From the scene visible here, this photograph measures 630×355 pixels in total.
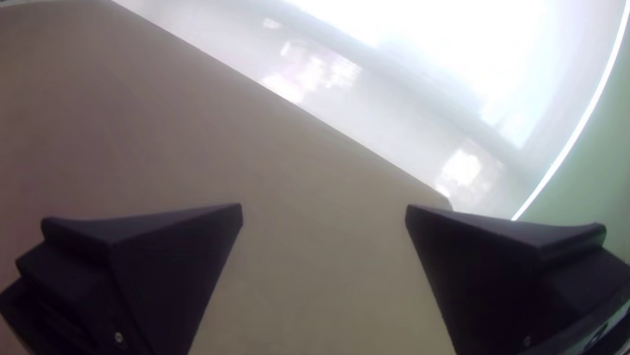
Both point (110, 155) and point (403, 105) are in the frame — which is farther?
point (403, 105)

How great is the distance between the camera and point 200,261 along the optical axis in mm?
77

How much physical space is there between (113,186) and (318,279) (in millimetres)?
207

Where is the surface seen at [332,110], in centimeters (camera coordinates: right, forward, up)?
(4.4, 66.9, 17.0)

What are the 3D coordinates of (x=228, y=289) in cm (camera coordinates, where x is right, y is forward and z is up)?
(-6.7, 18.8, -8.8)

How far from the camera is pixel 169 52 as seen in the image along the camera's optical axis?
462mm

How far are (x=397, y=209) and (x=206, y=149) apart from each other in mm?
293

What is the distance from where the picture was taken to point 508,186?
0.62 m

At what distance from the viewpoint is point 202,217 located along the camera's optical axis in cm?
7.8

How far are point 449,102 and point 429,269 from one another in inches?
24.10

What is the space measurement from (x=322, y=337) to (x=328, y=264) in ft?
0.27

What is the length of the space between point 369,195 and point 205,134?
0.25 metres

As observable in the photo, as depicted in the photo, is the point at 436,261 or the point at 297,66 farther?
the point at 297,66

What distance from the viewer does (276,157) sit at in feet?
1.20

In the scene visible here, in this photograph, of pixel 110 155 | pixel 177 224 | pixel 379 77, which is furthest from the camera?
pixel 379 77

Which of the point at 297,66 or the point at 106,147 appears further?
the point at 297,66

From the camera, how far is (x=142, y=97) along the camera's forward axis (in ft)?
1.01

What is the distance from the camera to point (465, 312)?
0.209 feet

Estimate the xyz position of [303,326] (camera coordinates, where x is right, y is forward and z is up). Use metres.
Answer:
(-0.010, 0.192, -0.120)

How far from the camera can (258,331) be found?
6.76 inches

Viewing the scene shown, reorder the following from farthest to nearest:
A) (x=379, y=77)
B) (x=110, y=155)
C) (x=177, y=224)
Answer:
(x=379, y=77)
(x=110, y=155)
(x=177, y=224)

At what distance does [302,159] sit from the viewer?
39.4 centimetres

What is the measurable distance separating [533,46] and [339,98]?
1.795ft
